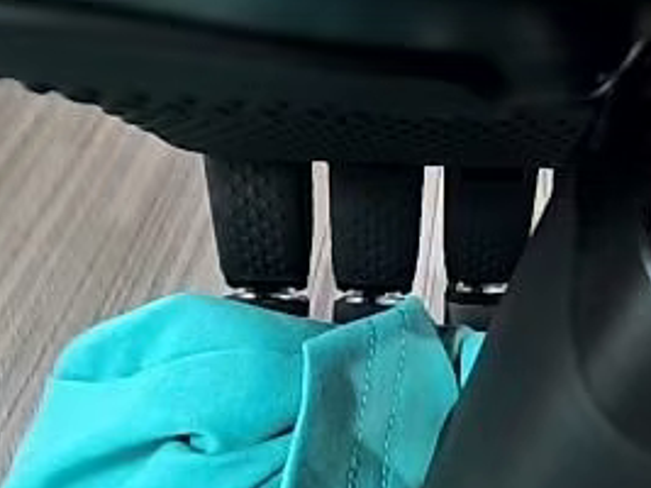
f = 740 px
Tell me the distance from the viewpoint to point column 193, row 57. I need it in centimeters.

6.6

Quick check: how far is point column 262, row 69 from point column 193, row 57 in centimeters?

0.6

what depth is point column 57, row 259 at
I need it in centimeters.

68.8

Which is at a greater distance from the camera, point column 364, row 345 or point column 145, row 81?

point column 364, row 345

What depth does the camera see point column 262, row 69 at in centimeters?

6.8

